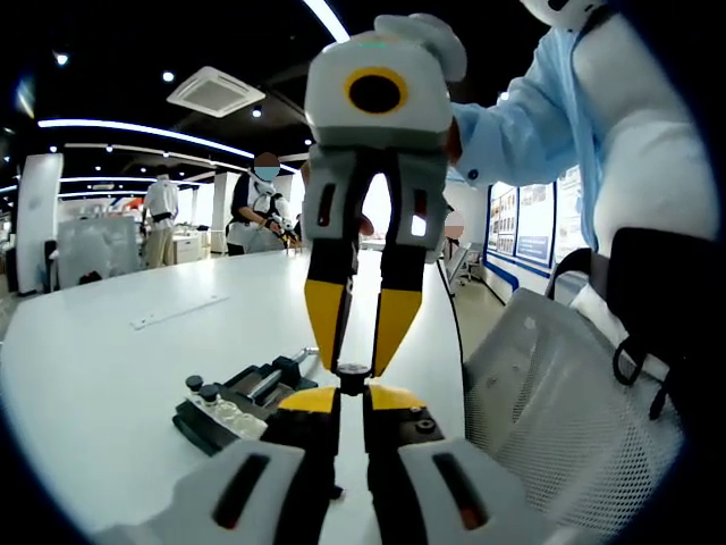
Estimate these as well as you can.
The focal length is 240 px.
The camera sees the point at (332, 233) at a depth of 120 millimeters.
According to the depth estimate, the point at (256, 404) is 200 millimeters from the camera.
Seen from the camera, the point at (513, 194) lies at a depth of 3296 millimeters.
